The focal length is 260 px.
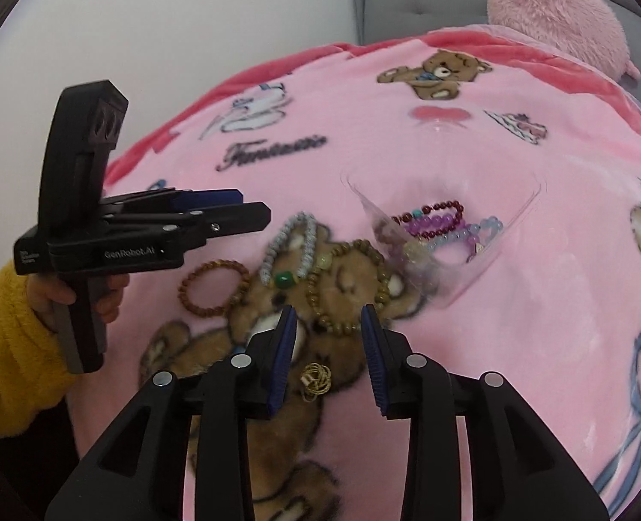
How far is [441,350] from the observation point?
0.135 metres

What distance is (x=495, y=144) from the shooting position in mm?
222

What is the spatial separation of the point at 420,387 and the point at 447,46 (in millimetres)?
617

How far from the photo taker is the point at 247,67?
706mm

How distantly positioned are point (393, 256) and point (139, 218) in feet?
0.548

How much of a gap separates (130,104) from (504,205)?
94.4 centimetres

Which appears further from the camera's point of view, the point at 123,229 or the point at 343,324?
the point at 343,324

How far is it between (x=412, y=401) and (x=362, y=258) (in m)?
0.135

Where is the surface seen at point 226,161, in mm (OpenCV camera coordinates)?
(-135, -140, 343)

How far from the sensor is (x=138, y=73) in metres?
0.507

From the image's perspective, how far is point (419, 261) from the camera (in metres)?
0.175

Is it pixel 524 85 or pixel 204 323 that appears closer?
pixel 204 323

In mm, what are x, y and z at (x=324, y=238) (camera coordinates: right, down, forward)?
(3, -18, 215)

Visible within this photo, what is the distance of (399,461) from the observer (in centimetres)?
10.1

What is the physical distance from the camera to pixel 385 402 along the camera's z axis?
69mm

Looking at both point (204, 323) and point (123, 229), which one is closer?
point (123, 229)

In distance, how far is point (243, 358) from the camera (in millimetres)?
79

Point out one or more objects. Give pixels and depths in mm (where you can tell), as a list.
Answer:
- clear bag [447,276]
- gold trinket [316,378]: 145 mm
